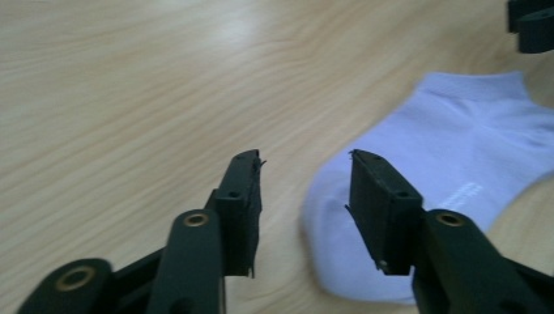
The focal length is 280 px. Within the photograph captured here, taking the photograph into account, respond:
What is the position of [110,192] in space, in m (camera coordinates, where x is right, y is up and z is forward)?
(-0.091, -0.020, 0.154)

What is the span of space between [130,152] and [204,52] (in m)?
0.10

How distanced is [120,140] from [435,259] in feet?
0.57

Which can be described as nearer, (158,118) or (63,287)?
(63,287)

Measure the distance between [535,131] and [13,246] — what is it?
30.9cm

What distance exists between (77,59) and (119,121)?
0.07 m

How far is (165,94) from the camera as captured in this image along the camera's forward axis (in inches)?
7.55

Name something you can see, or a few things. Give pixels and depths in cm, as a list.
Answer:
- sock (457,151): 18.0 cm

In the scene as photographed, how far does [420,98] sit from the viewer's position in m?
0.20

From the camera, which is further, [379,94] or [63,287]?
[379,94]

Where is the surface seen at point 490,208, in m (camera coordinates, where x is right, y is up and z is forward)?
(0.122, -0.029, 0.160)

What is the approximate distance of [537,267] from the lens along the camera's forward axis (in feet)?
0.47

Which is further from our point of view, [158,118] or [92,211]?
[158,118]

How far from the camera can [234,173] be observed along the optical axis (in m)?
0.09

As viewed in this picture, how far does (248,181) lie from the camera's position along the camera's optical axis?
83mm

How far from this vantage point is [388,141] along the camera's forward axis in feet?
0.59

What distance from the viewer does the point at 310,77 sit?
20.7 cm

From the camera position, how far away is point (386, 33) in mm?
239
